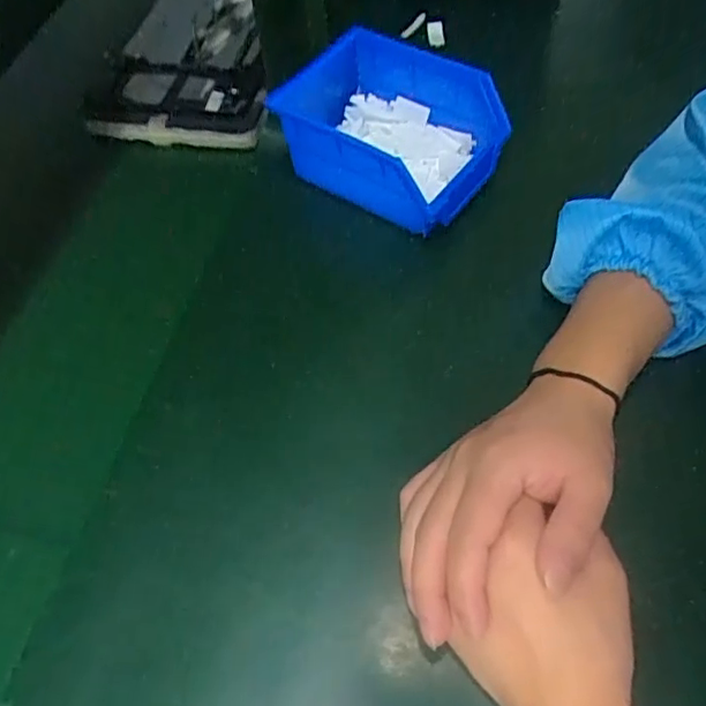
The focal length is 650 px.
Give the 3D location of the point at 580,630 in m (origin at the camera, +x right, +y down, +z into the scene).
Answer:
(0.097, 0.118, 0.275)

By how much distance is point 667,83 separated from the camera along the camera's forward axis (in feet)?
1.934

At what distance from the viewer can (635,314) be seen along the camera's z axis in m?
0.354

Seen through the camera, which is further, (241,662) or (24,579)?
(24,579)

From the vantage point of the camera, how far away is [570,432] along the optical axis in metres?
0.318

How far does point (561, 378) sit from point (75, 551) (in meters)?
0.284

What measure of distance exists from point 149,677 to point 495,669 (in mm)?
168

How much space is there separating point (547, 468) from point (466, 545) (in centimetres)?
5.3

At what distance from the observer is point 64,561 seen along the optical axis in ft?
1.180

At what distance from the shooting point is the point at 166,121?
0.526 metres

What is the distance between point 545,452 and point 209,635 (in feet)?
0.630

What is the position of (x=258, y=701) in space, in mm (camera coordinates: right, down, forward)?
(-45, 169, 313)

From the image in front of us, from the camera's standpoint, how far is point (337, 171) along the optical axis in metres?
0.462

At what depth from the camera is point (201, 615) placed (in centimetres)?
33.7

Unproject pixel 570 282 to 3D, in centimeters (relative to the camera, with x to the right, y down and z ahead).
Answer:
(12.9, -4.2, 38.5)

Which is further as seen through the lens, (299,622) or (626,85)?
(626,85)

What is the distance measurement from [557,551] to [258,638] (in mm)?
158

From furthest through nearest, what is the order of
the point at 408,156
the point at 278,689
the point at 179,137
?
the point at 179,137 → the point at 408,156 → the point at 278,689

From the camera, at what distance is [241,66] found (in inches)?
21.11

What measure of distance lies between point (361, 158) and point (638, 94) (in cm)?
30.6

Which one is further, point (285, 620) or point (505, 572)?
point (285, 620)

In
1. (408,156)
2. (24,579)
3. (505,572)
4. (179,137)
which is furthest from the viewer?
(179,137)

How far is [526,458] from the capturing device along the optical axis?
30.2cm
